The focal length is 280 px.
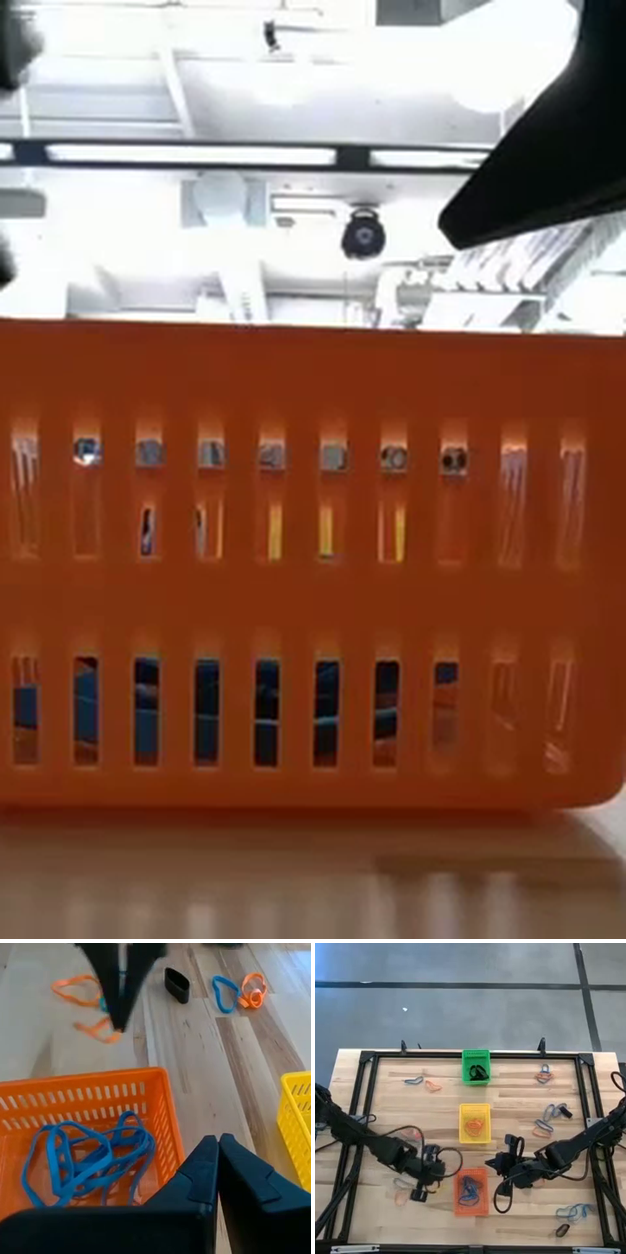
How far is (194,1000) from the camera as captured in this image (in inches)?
14.34

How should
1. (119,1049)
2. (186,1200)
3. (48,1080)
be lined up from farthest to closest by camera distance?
1. (119,1049)
2. (48,1080)
3. (186,1200)

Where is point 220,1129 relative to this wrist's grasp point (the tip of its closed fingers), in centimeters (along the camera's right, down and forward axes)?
(3.6, 1.1, 14.9)

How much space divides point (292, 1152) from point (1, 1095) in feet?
0.778

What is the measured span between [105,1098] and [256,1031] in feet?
0.675

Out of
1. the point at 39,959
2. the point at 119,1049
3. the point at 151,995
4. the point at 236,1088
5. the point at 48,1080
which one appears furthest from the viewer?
the point at 39,959

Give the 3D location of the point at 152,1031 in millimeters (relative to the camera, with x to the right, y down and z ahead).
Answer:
(-2, -78, 329)

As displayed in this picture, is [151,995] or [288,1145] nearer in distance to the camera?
[288,1145]

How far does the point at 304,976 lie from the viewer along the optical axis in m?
0.403

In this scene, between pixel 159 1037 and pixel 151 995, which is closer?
pixel 159 1037

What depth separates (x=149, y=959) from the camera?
0.201m

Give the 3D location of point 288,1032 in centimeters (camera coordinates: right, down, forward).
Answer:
(16.8, -8.3, 33.2)

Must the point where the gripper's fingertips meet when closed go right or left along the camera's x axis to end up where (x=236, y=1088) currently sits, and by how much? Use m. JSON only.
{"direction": "right", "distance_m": 0.059}

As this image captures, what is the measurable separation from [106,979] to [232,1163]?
18.6 centimetres

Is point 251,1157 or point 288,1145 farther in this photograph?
point 288,1145

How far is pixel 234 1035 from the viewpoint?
0.328 meters

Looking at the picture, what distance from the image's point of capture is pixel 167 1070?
0.296 m

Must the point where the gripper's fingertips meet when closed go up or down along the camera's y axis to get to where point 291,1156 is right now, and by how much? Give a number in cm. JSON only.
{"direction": "down", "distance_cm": 3.3}

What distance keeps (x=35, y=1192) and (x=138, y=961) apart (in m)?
0.188

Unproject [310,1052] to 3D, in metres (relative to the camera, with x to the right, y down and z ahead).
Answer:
(0.185, -0.056, 0.313)

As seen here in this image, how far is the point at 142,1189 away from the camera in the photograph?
22.3cm

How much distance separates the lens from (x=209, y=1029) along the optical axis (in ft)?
1.090

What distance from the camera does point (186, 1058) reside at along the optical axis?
1.004 feet

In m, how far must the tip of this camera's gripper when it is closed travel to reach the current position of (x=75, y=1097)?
0.154

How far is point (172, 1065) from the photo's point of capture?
30.0 cm

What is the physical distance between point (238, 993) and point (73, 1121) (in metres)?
0.270

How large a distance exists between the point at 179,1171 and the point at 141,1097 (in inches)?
6.81
